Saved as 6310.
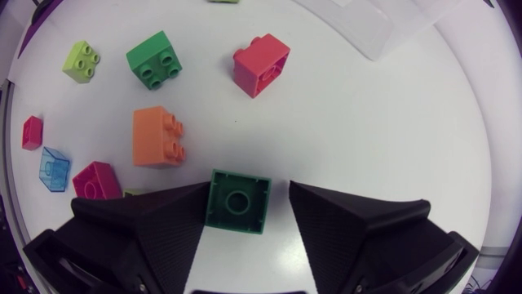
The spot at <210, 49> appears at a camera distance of 137 millimeters.
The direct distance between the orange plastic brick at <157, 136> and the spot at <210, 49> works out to 88 millimeters.
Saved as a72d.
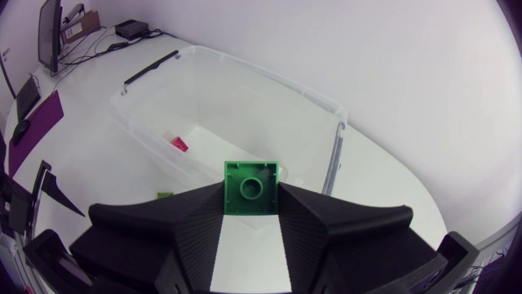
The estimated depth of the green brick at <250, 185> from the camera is 99 millimeters.
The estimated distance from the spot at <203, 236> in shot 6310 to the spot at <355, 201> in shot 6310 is 96 millimeters.
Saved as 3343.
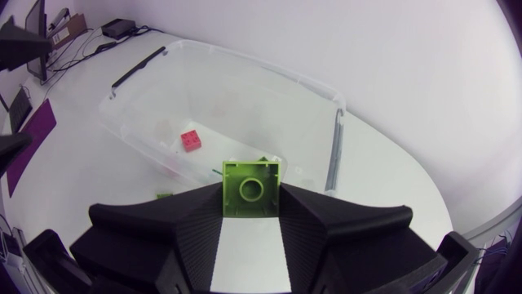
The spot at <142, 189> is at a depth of 286 millimeters.
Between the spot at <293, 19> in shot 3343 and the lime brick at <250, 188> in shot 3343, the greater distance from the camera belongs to the spot at <293, 19> in shot 3343.
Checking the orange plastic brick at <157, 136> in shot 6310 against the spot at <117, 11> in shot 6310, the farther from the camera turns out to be the spot at <117, 11> in shot 6310.
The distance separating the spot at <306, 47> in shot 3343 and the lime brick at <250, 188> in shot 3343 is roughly 455 millimeters.
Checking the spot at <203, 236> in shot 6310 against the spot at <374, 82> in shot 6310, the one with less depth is the spot at <203, 236> in shot 6310.
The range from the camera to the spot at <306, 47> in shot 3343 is 439 millimeters.
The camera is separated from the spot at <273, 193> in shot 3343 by 96 millimeters.
